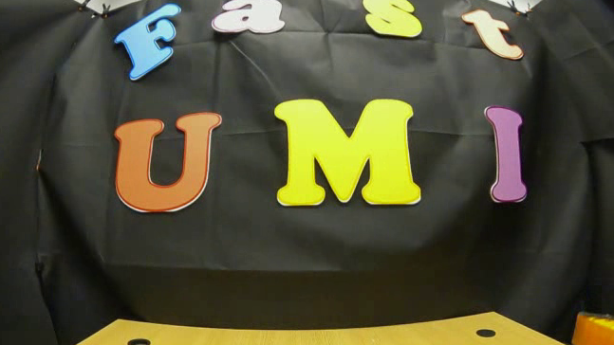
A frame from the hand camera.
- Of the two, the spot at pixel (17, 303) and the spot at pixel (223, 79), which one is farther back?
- The spot at pixel (223, 79).
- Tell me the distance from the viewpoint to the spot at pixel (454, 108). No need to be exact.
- 78 centimeters.
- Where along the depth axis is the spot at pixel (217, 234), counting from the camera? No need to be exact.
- 65 centimeters.
